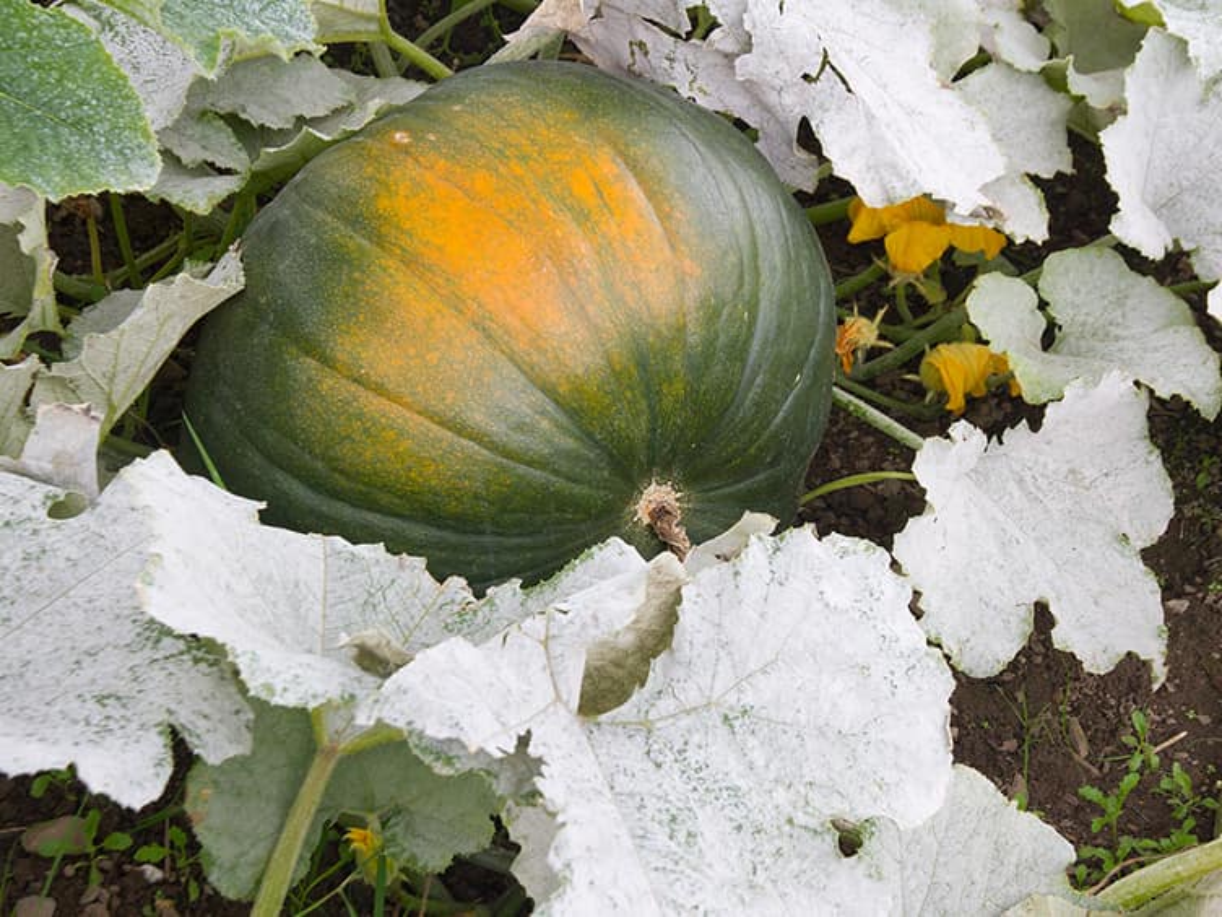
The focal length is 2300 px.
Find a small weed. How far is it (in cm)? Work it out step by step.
Location: (1117, 800)
Opposite edges: (1092, 888), (1178, 737)
Apparent size = sqrt((1178 - 1092)**2 + (888 - 737)**2) = 174 px
Real size ~ 11.4 cm
Distance from the camera = focal length * real size / apparent size = 2300 * 11.4 / 174 = 150.7 cm
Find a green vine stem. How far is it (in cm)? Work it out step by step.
Location: (294, 833)
Opposite edges: (262, 916), (332, 742)
Apparent size = sqrt((332 - 262)**2 + (916 - 742)**2) = 188 px
Real size ~ 9.7 cm
Distance from the camera = focal length * real size / apparent size = 2300 * 9.7 / 188 = 118.7 cm
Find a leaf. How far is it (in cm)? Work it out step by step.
Location: (707, 735)
Opposite edges: (366, 721), (946, 701)
Apparent size = sqrt((946 - 366)**2 + (721 - 701)**2) = 580 px
Real size ~ 29.7 cm
Distance from the camera = focal length * real size / apparent size = 2300 * 29.7 / 580 = 117.8 cm
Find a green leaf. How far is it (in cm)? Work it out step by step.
Location: (353, 789)
Opposite edges: (187, 802), (496, 805)
Apparent size = sqrt((496 - 187)**2 + (805 - 802)**2) = 309 px
Real size ~ 16.3 cm
Distance from the camera = focal length * real size / apparent size = 2300 * 16.3 / 309 = 121.3 cm
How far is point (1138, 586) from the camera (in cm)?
145.5
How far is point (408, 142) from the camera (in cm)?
132.6
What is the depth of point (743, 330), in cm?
133.8
